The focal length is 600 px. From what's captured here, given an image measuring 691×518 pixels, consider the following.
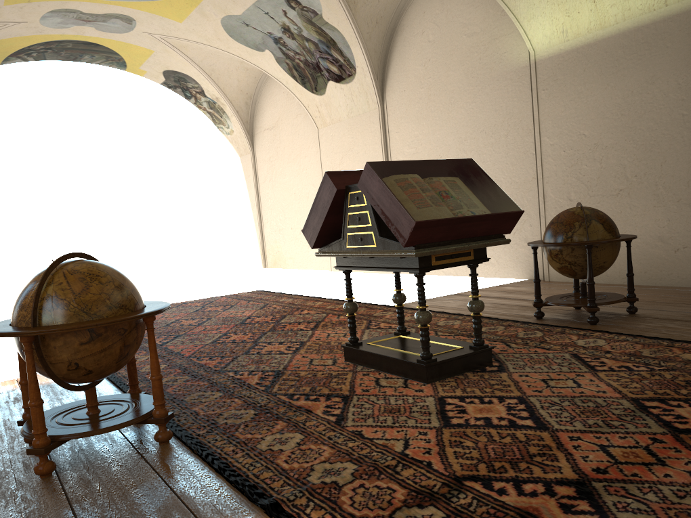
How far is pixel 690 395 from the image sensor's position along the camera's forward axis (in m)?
4.26

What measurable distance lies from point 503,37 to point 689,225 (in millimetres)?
5058

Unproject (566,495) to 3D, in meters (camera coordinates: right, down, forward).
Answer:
(1.10, 1.18, 2.98)

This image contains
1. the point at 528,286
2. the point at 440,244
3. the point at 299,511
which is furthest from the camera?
the point at 528,286

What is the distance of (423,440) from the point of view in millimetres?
3883

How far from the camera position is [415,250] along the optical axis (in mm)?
4888

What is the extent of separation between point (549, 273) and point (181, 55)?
1324cm

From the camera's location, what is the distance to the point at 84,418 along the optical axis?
4339 mm

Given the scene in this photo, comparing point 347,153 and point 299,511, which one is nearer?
point 299,511

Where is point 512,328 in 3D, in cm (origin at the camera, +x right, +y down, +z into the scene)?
(198, 83, 710)

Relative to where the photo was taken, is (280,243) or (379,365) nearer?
(379,365)

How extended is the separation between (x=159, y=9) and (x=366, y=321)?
11.5 m

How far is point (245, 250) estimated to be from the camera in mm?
23133

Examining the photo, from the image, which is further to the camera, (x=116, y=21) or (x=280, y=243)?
(x=280, y=243)

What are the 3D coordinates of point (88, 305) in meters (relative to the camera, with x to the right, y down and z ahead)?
(-1.74, 0.31, 4.05)

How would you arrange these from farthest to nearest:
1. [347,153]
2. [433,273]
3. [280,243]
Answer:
[280,243], [347,153], [433,273]

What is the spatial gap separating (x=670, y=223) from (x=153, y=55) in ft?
52.1

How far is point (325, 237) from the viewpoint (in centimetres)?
610

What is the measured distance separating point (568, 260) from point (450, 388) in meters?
3.10

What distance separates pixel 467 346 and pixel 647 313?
10.3ft

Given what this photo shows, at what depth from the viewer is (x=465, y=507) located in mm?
2948

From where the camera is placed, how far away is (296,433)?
423 centimetres

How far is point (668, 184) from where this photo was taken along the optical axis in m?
9.17
